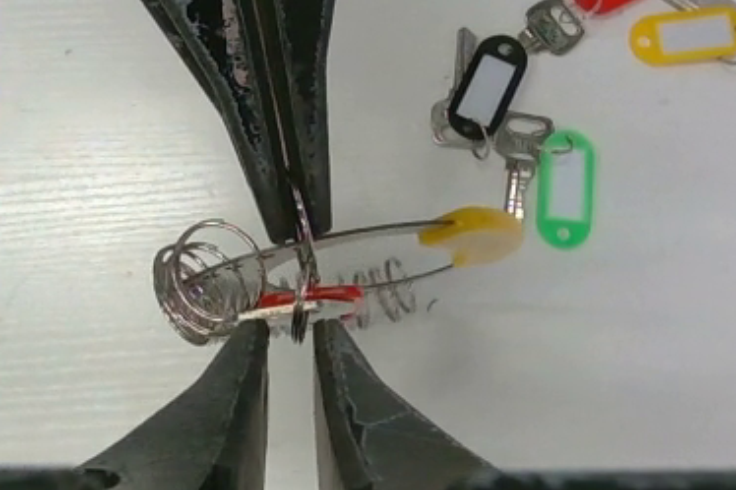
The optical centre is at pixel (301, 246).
With axes x right, y down, z forward, give the vector in centimetres that goes from the camera to the green tag.
[10.7, -2.9, 31.0]
I need the 3D location of the yellow-tagged key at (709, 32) in the camera's coordinate frame (x right, y down, z forward). What is it in centimetres?
[17.2, -9.0, 32.1]
